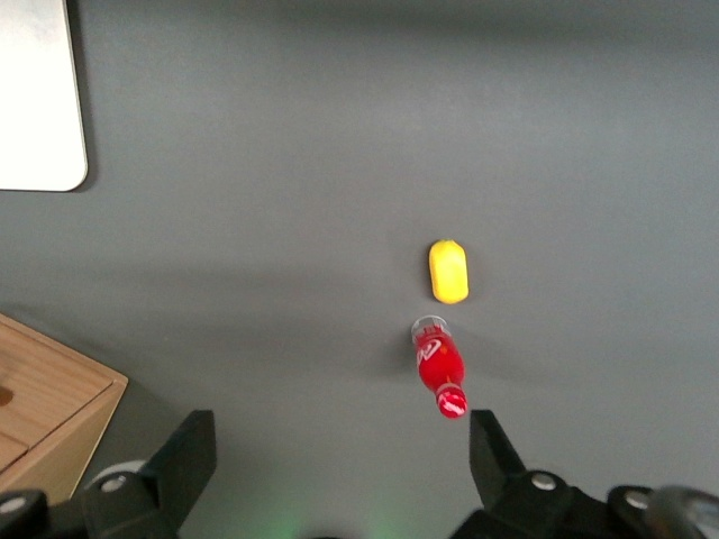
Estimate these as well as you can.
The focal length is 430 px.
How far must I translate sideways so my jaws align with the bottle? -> 9.0 centimeters to the right
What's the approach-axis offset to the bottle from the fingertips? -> 30.5 centimeters
